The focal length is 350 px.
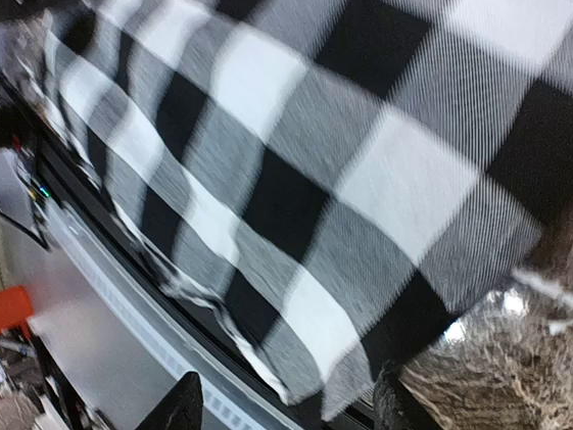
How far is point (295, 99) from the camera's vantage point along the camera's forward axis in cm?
13.1

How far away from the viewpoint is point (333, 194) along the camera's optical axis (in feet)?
0.43

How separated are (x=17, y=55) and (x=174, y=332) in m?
0.44

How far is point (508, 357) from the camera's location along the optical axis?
0.426 feet

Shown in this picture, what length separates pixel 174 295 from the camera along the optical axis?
0.805 ft

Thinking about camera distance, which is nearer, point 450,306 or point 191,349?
point 450,306

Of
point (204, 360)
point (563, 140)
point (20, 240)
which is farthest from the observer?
point (20, 240)

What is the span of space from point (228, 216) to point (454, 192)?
4.13 inches

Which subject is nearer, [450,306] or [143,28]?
[450,306]

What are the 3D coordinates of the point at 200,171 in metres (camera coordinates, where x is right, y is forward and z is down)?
(-0.043, 0.170, -0.022)

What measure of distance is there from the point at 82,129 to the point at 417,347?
0.26m

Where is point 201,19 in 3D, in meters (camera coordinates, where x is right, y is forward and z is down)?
(-0.044, 0.157, -0.100)

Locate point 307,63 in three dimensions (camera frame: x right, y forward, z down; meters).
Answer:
(0.008, 0.127, -0.058)

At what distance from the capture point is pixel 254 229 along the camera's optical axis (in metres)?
0.16

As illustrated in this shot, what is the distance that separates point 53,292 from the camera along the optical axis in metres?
0.42

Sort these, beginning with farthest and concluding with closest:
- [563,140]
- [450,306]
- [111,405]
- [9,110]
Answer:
[111,405] > [9,110] > [450,306] > [563,140]

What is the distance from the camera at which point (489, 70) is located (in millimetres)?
93

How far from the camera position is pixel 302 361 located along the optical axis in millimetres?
174

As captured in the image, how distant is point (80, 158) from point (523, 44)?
0.32 m

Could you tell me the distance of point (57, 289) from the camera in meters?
0.41

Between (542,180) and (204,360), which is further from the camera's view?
(204,360)

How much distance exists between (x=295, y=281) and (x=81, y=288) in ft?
1.02

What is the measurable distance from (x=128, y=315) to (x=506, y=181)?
31.2cm
